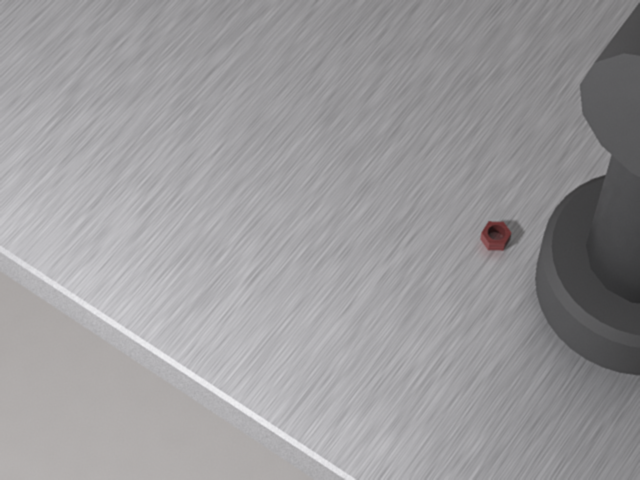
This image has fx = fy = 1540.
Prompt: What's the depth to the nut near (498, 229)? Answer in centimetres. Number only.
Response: 75.7

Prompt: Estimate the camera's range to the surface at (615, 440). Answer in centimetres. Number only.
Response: 70.3

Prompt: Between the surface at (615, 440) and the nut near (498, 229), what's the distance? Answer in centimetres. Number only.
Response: 12.0

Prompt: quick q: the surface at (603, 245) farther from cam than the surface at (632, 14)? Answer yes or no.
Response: yes

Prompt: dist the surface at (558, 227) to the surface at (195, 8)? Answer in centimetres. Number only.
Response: 24.3

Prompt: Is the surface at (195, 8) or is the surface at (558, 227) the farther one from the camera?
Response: surface at (195, 8)

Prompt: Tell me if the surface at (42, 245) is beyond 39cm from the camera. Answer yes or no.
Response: yes

